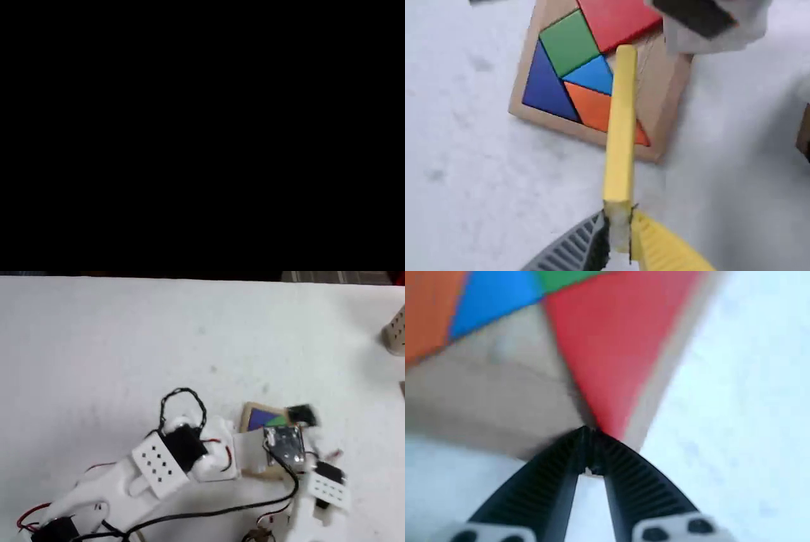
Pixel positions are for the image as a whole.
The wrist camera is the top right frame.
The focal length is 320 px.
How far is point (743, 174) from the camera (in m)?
0.220
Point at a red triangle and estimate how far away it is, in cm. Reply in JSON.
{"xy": [615, 16], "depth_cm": 22.1}
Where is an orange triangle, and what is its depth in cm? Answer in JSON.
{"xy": [600, 108], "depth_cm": 23.2}
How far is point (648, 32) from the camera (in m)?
0.219
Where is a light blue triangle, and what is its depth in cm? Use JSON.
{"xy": [590, 75], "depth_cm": 23.2}
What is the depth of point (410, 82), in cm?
27.3
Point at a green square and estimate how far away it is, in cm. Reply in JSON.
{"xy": [569, 42], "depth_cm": 23.4}
